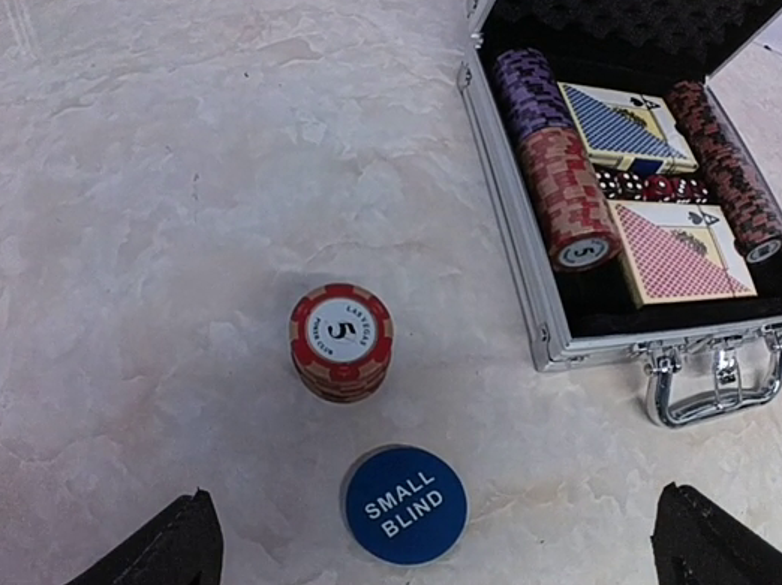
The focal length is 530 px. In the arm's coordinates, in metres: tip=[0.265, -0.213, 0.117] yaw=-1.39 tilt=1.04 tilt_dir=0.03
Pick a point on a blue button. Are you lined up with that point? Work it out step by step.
Blue button: pixel (405, 500)
Going straight down, the gripper lands at: (363, 544)
Error right in the picture ≈ 0.017 m
Error up in the picture ≈ 0.019 m
Picture right, in the arm's axes = (cos(yaw), sin(yaw)) = (cos(-1.39), sin(-1.39)) = (0.180, -0.984)
Picture up, in the arm's axes = (-sin(yaw), cos(yaw)) = (0.984, 0.180)
Move = error right * picture right + error up * picture up = 0.017 * (0.180, -0.984) + 0.019 * (0.984, 0.180) = (0.022, -0.013) m
Target = tip + move = (0.265, -0.213) + (0.022, -0.013) = (0.287, -0.226) m
Distance to move = sqrt(0.022^2 + (-0.013)^2) = 0.026 m
Lined up (within 0.02 m)? 0.026 >= 0.02, so no
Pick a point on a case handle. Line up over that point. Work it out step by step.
Case handle: pixel (728, 398)
Going straight down, the gripper lands at: (363, 544)
Error right in the picture ≈ 0.186 m
Error up in the picture ≈ 0.061 m
Picture right, in the arm's axes = (cos(yaw), sin(yaw)) = (cos(-1.39), sin(-1.39)) = (0.180, -0.984)
Picture up, in the arm's axes = (-sin(yaw), cos(yaw)) = (0.984, 0.180)
Move = error right * picture right + error up * picture up = 0.186 * (0.180, -0.984) + 0.061 * (0.984, 0.180) = (0.094, -0.172) m
Target = tip + move = (0.265, -0.213) + (0.094, -0.172) = (0.359, -0.385) m
Distance to move = sqrt(0.094^2 + (-0.172)^2) = 0.196 m
Lined up already (within 0.02 m)? 0.196 >= 0.02, so no
